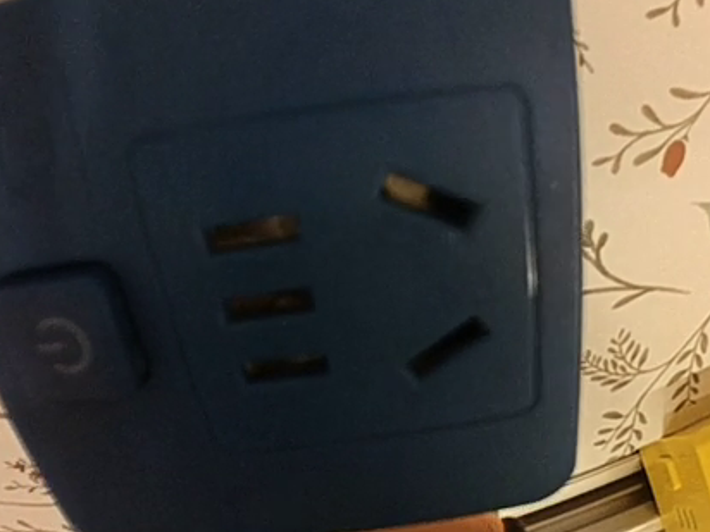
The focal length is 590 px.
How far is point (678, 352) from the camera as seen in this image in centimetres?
16.7

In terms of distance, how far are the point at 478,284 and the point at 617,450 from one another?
0.168 metres

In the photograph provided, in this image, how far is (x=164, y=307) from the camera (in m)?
0.045

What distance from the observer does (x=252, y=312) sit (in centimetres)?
4.6

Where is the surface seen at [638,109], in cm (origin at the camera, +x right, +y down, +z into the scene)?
(7.2, -4.0, 13.4)

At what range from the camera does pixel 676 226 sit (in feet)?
0.488

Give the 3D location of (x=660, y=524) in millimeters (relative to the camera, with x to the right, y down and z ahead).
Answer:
(122, 107, 201)

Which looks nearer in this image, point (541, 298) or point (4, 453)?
point (541, 298)

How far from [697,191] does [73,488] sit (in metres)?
0.161

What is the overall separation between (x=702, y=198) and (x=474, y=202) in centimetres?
13.6

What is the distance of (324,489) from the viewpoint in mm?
52

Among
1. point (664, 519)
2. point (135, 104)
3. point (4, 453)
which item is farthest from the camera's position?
point (664, 519)

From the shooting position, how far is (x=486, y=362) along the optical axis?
0.049m

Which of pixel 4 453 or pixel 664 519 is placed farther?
pixel 664 519

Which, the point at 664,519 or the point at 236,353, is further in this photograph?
the point at 664,519

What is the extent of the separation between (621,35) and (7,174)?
13.6 cm

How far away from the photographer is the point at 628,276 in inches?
6.05

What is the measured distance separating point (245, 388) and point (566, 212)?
30mm

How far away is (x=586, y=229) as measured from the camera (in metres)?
0.150

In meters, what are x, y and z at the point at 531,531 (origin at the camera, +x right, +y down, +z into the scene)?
(0.067, 0.104, 0.206)

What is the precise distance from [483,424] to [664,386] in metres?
0.152

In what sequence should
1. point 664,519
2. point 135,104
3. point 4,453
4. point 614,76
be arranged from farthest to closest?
point 664,519 > point 4,453 > point 614,76 > point 135,104

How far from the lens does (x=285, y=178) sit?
0.042 m
